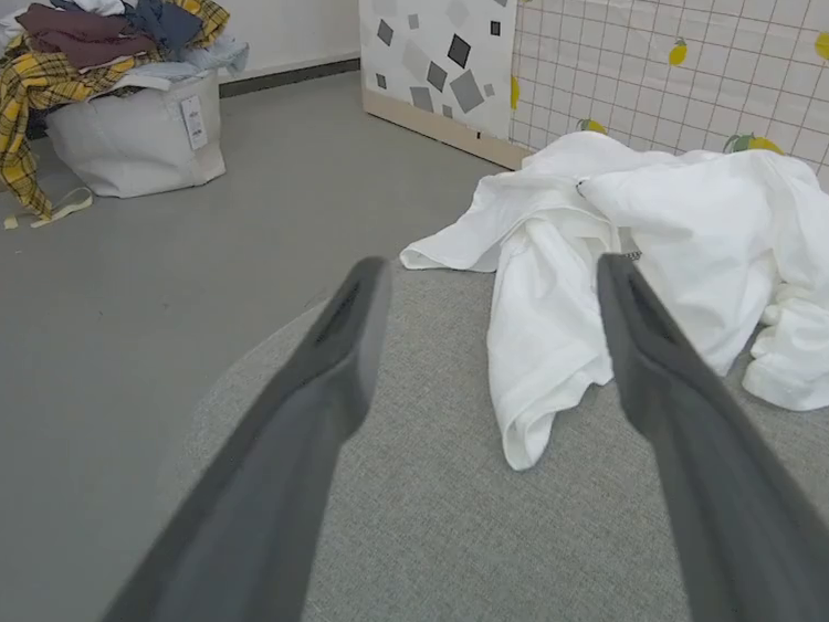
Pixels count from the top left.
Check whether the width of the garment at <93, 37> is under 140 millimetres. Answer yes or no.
yes
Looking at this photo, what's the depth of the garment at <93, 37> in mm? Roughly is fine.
1019 millimetres
